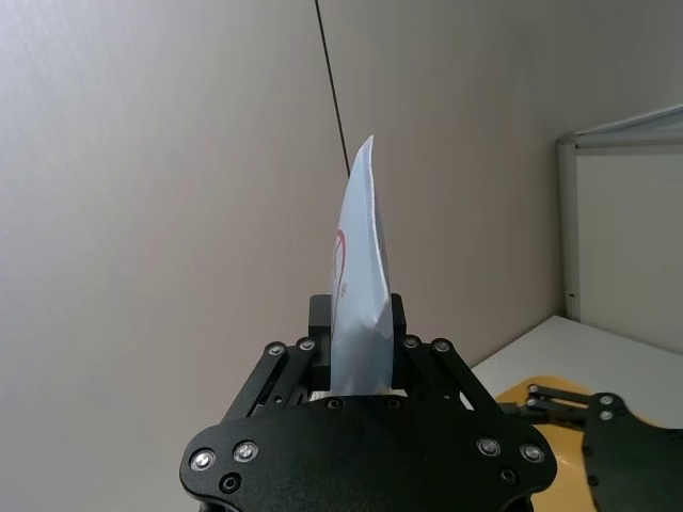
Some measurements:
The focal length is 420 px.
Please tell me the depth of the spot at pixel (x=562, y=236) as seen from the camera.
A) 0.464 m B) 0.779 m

B

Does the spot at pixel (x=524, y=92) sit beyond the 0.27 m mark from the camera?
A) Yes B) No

A

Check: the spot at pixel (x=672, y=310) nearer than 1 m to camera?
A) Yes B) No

A

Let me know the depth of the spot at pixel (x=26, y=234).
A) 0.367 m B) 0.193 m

A

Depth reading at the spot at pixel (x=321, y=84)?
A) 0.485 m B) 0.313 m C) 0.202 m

A

